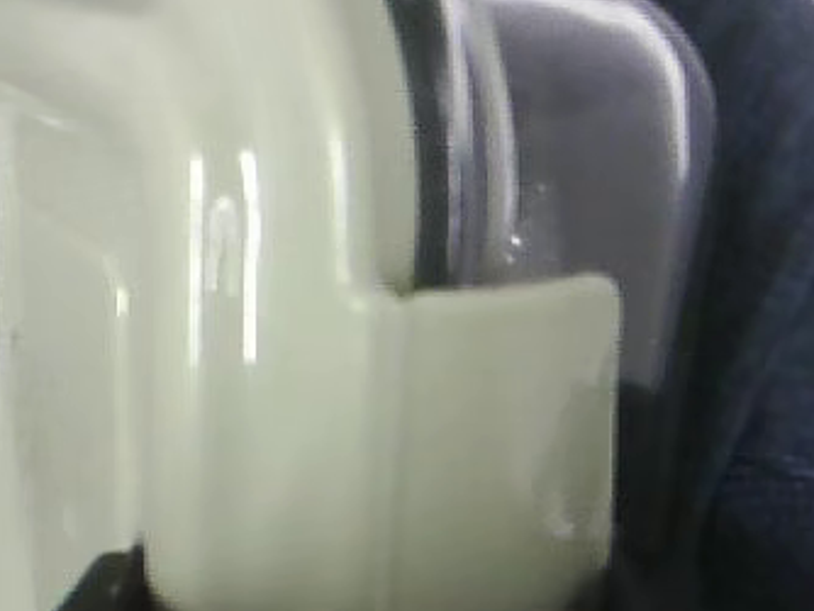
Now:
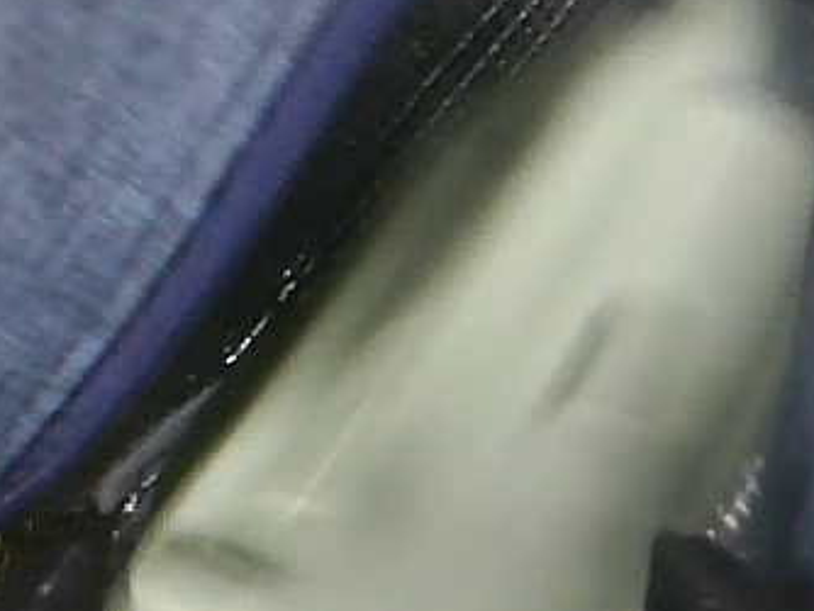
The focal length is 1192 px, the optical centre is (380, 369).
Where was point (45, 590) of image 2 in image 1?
on the gripper
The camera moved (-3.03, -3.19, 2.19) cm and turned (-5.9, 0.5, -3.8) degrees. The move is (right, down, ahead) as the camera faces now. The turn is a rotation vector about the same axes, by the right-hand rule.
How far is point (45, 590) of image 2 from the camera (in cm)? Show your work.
Match in image 1: it moves with the camera, so can't triangulate
Depth by eye ~ 10.3 cm
